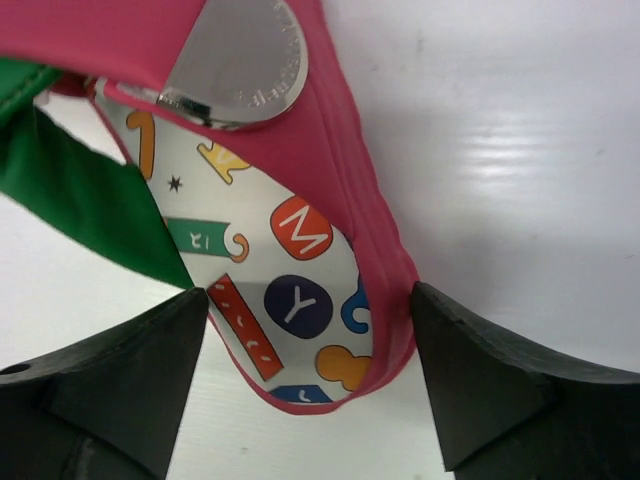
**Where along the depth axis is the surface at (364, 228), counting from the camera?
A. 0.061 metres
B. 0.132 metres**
B.

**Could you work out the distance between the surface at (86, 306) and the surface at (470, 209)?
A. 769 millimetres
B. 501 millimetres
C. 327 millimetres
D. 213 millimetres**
D.

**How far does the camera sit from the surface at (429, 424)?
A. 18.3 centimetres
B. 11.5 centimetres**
A.

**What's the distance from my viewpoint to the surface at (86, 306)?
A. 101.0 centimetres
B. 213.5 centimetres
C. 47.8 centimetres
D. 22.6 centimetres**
D.

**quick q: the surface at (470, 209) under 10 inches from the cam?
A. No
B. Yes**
B.

